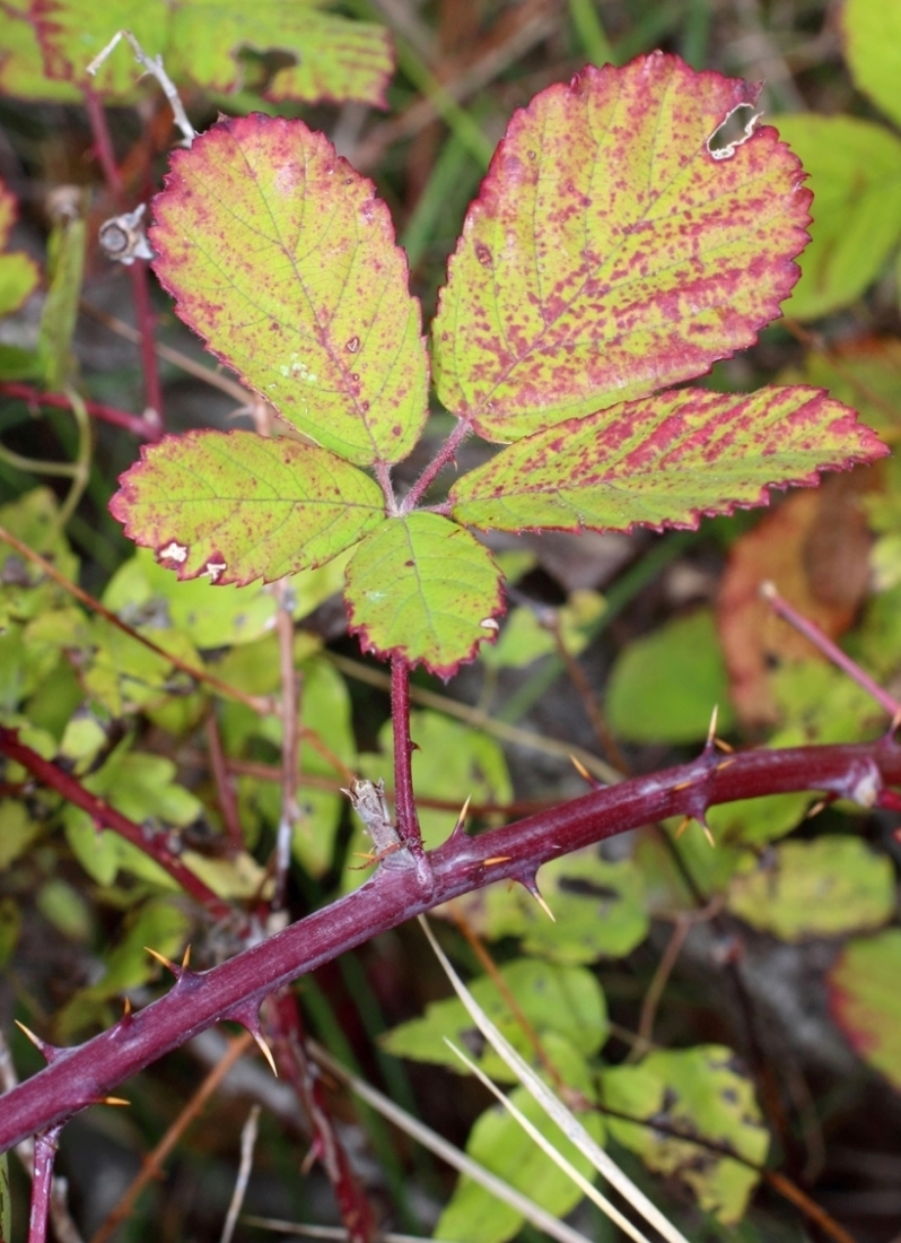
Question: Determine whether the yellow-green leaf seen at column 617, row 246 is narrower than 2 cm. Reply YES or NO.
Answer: NO.

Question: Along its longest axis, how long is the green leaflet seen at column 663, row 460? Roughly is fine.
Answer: 5 cm.

